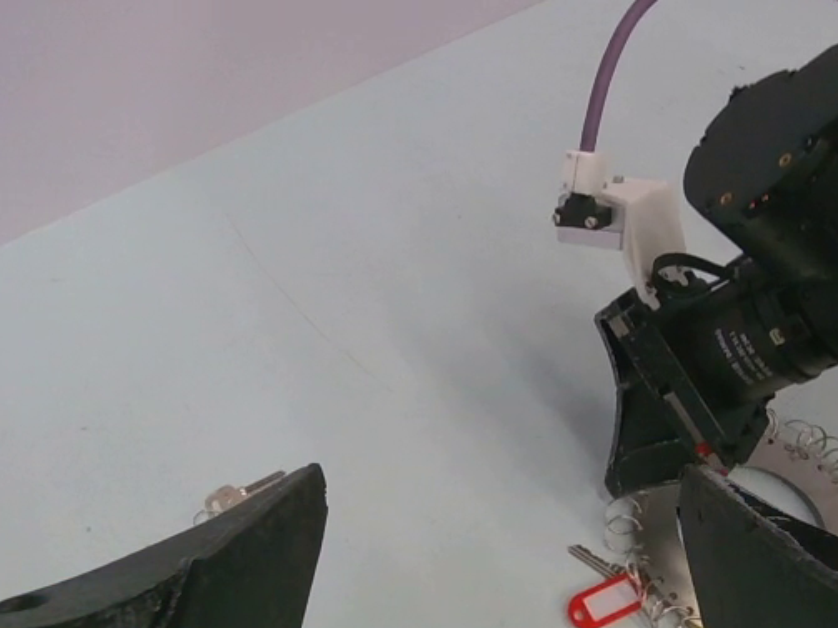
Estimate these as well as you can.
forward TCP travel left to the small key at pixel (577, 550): 10 centimeters
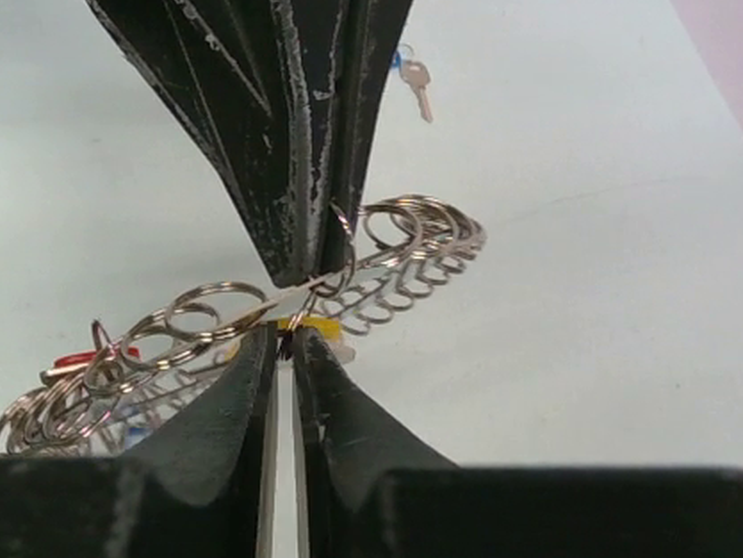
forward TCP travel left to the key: 36 centimeters
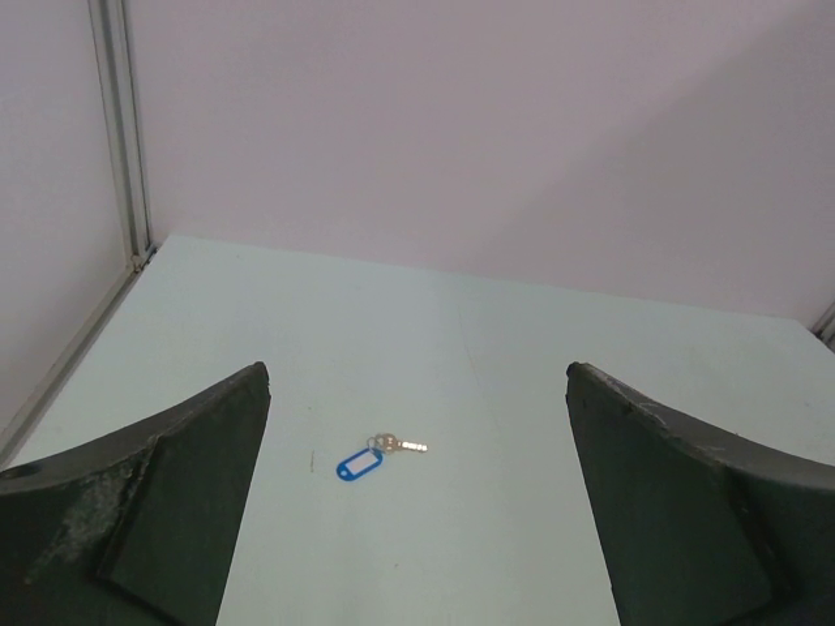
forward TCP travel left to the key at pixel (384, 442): 15 centimeters
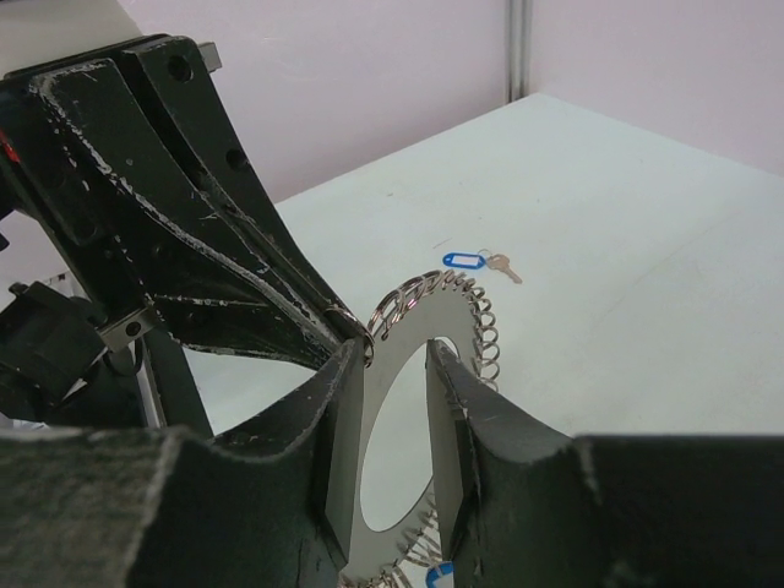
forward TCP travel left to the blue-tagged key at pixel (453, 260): 30 centimeters
